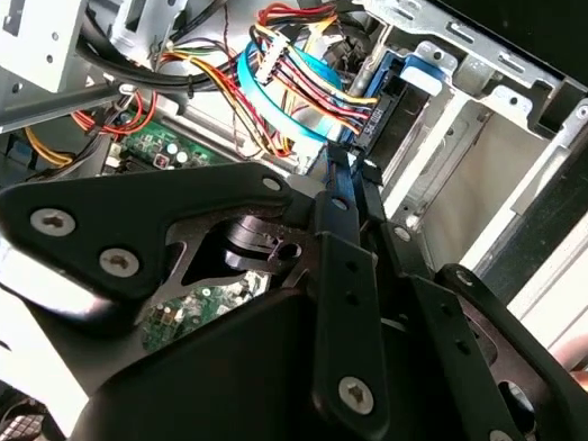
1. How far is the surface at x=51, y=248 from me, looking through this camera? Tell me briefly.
Around 6.8 cm.
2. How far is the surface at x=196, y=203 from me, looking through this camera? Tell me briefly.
Around 9.2 cm.
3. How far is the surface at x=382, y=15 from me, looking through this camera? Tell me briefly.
Around 16.0 cm.
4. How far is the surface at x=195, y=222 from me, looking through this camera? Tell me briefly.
Around 9.1 cm.
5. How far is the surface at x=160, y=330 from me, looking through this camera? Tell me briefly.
Around 42.9 cm.
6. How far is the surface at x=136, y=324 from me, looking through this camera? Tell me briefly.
Around 7.4 cm.
